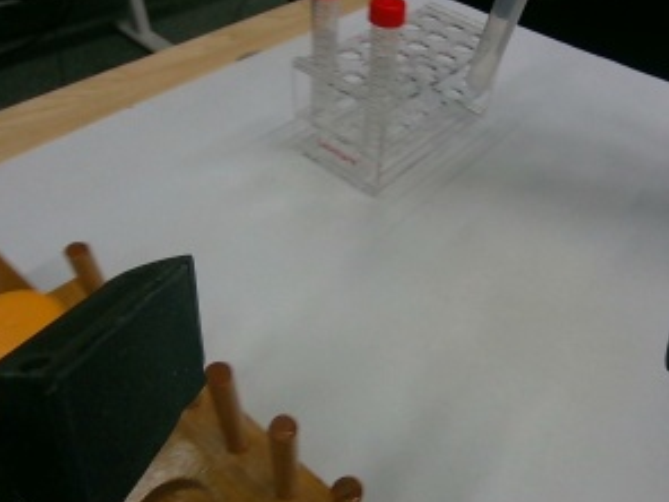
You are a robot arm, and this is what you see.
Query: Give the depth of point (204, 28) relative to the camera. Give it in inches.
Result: 73.5 inches.
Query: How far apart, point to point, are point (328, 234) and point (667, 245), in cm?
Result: 23.8 centimeters.
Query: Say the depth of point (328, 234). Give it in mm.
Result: 325 millimeters.
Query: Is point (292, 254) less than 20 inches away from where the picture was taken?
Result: Yes.
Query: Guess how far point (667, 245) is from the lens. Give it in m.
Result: 0.321 meters.
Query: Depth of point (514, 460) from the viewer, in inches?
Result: 8.9 inches.
